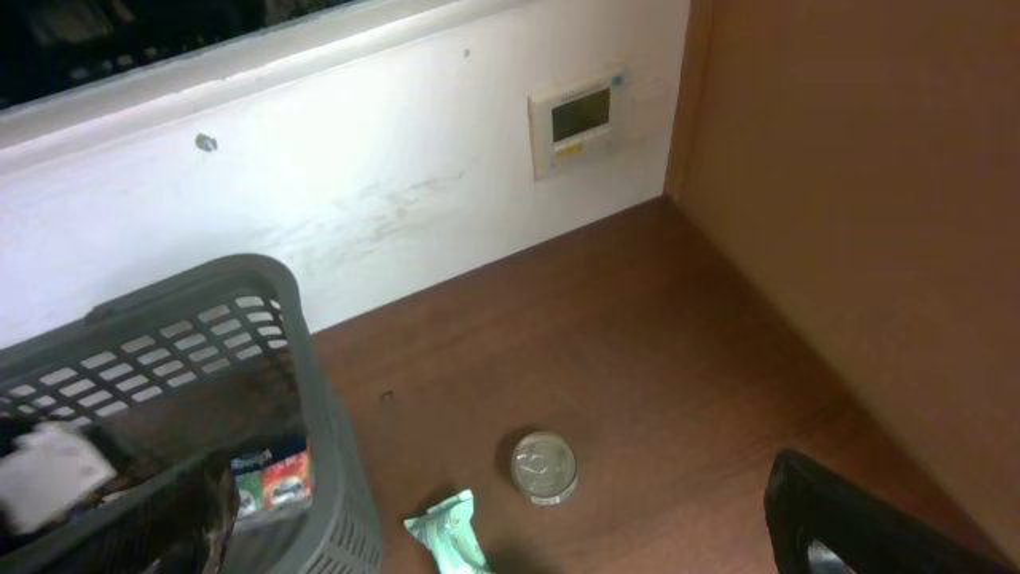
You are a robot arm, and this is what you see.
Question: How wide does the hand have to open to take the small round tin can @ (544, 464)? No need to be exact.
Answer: about 0.07 m

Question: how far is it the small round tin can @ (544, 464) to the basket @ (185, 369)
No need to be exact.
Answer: about 0.39 m

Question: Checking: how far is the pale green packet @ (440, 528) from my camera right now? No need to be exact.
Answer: about 0.54 m

